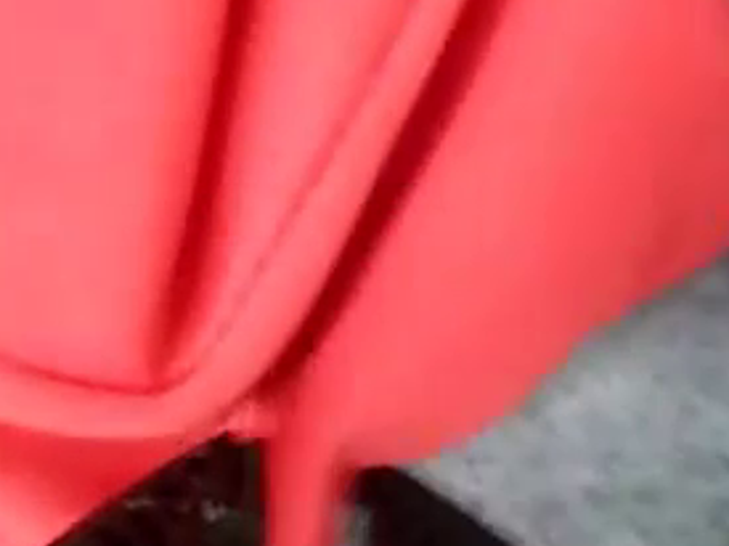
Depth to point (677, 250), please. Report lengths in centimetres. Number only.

12.6

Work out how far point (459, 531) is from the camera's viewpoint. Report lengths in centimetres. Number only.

11.7

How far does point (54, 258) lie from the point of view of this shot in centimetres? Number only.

13.0

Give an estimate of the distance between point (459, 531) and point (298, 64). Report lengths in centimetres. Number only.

4.8

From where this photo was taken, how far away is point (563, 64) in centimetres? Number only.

11.4

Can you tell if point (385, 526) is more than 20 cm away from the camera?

Nope.

